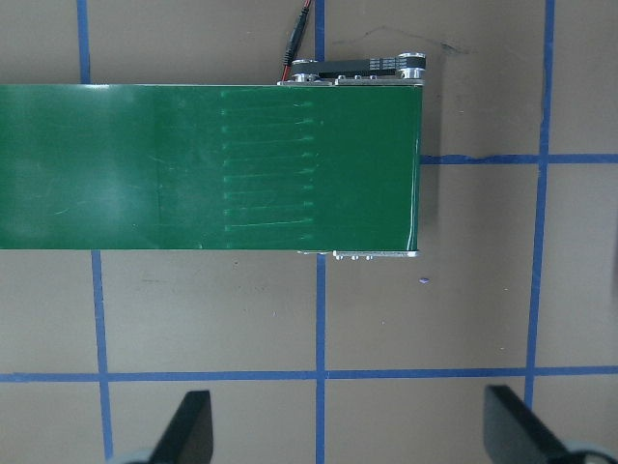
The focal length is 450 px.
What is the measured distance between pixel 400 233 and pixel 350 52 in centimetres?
19.7

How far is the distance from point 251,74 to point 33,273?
319 millimetres

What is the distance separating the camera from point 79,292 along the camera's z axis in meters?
0.489

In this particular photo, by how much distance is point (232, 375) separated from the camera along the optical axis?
504mm

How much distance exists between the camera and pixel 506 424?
0.128m

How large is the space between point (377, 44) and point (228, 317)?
13.02 inches

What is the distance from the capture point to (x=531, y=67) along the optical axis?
46.5 cm

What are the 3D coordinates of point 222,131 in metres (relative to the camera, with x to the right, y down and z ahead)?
(-0.081, -0.089, 0.402)

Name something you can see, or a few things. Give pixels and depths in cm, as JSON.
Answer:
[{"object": "belt", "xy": [211, 164], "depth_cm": 40.5}]

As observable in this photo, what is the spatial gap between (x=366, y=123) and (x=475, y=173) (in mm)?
152

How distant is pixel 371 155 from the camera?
406 millimetres

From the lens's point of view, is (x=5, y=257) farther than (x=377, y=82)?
Yes

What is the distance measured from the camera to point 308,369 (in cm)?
50.4

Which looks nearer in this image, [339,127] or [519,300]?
[339,127]

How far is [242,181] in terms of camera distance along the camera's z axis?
0.407m

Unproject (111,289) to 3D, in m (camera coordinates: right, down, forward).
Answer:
(-0.221, 0.064, 0.489)

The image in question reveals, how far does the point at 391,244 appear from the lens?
0.414 meters

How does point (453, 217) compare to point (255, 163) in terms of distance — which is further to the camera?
point (453, 217)
